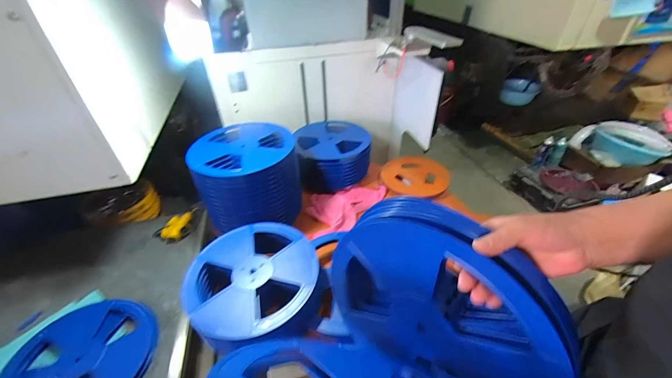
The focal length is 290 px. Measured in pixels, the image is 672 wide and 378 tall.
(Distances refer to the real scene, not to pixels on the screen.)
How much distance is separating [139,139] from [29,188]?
18.46 inches

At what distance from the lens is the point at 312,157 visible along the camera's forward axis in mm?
1085

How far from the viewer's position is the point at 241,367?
0.307 metres

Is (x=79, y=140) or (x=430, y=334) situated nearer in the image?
(x=430, y=334)

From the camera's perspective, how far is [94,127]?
65.8 cm

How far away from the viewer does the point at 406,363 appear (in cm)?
41.9

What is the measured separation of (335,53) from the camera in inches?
48.84

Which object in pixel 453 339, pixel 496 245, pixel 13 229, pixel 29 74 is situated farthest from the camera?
pixel 13 229

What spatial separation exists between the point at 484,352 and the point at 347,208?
0.777 m

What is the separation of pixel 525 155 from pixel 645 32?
3.284ft

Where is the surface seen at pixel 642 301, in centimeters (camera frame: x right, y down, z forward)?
(23.9, 8.8, 22.6)

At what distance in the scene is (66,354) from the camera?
758mm

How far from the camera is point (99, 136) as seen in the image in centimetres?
67.6

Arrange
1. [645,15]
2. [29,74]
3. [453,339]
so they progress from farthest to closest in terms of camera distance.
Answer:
[645,15] → [29,74] → [453,339]

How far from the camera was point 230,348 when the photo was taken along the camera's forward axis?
61.6 cm

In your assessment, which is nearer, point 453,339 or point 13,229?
point 453,339

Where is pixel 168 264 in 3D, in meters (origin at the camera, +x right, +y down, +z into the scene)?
(-0.570, 0.255, 0.984)

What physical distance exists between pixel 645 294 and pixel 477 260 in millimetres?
122

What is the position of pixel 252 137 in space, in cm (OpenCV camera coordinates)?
(-29.0, -18.0, 100.0)

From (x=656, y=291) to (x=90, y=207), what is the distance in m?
1.725

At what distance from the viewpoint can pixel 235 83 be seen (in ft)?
3.986

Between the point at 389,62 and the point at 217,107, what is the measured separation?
2.622 ft

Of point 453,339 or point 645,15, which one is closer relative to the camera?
point 453,339
